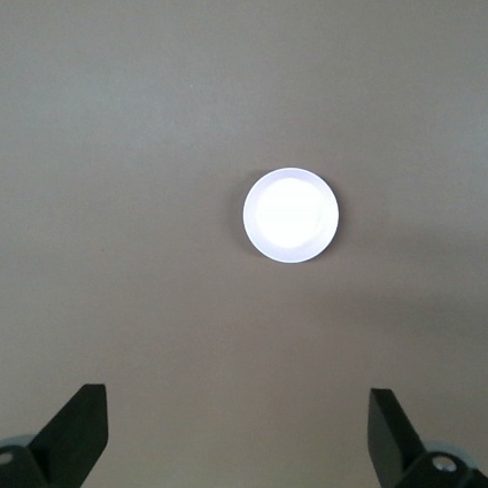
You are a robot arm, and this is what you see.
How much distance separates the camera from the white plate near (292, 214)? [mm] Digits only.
593
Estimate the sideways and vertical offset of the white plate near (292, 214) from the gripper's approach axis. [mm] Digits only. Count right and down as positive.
(44, -67)
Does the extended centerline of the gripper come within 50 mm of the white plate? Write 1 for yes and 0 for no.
0
